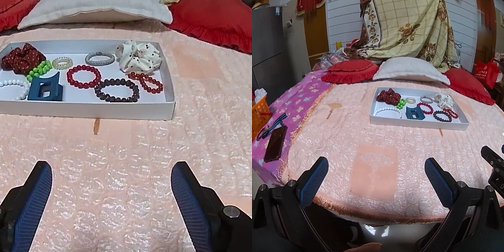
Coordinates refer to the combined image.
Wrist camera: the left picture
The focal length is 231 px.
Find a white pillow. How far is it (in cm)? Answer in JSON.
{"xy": [98, 2], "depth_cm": 56.4}
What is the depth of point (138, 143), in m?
0.30
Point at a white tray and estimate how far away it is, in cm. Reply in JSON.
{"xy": [68, 109], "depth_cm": 33.5}
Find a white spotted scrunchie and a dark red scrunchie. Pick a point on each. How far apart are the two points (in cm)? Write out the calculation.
White spotted scrunchie: pixel (139, 57), depth ≈ 43.7 cm
Dark red scrunchie: pixel (23, 59), depth ≈ 42.9 cm
Gap across the image ≈ 22.8 cm
Depth gap = 43.7 - 42.9 = 0.8 cm
Straight-line distance = sqrt(gap across the image^2 + depth gap^2) = sqrt(22.8^2 + 0.8^2) = 22.8 cm
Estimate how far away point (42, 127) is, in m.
0.32
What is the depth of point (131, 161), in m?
0.28
